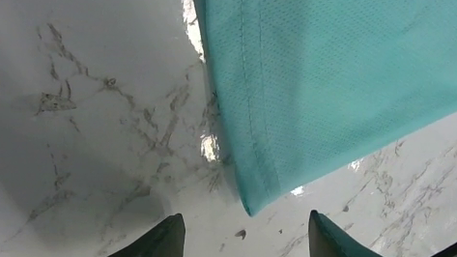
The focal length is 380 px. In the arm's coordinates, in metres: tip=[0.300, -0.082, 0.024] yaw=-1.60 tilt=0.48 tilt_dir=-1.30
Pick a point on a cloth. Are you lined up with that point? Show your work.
Cloth: at (349, 44)
Spot straight below the gripper: (224, 192)
Error right in the picture ≈ 0.051 m
Error up in the picture ≈ 0.056 m
Picture right, in the arm's axes = (cos(yaw), sin(yaw)) = (cos(-1.60), sin(-1.60)) = (-0.029, -1.000)
Picture up, in the arm's axes = (-sin(yaw), cos(yaw)) = (1.000, -0.029)
Move = error right · picture right + error up · picture up = 0.051 · (-0.029, -1.000) + 0.056 · (1.000, -0.029) = (0.055, -0.053) m
New position = tip + move = (0.300, -0.082) + (0.055, -0.053) = (0.355, -0.135) m
Length of the move = √(0.055² + (-0.053)²) = 0.076 m
Lined up (within 0.02 m)? 0.076 ≥ 0.02, so no
